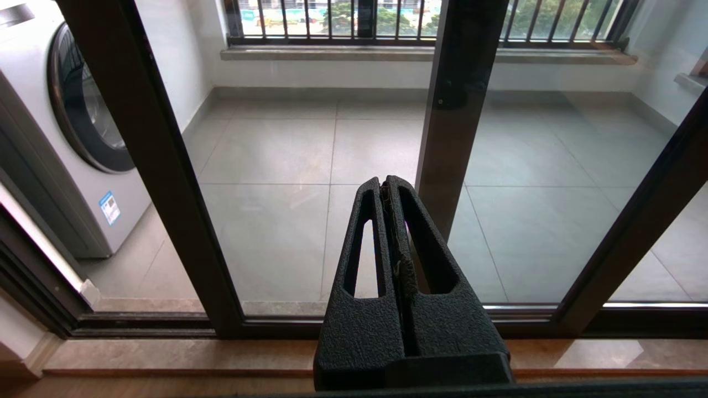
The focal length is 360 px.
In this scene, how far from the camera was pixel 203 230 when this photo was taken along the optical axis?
0.705m

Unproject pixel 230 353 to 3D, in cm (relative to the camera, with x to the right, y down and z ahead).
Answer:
(-32.4, 39.6, 93.0)

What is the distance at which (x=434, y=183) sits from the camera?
618mm

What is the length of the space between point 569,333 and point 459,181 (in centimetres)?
59.1

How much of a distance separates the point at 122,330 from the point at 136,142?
0.664m

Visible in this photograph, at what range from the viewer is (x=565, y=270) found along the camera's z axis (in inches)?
30.43

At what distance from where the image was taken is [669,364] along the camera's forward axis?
2.864ft

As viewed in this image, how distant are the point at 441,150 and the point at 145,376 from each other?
35.98 inches

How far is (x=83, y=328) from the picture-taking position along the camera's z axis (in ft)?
3.169

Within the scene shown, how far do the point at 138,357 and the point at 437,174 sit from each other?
0.898 meters

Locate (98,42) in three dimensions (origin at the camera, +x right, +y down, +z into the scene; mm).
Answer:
(-334, -211, 458)

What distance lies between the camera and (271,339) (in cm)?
96.6

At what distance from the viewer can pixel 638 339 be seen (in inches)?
36.70

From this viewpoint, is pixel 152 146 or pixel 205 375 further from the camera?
pixel 205 375

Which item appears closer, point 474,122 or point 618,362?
point 474,122

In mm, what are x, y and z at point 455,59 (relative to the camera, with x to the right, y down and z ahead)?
(135, -191, 469)

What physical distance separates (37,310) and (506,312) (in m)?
1.157

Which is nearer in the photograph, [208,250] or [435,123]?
[435,123]

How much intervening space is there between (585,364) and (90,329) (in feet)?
4.293

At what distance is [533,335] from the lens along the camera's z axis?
90.2 cm

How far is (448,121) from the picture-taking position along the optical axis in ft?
1.742
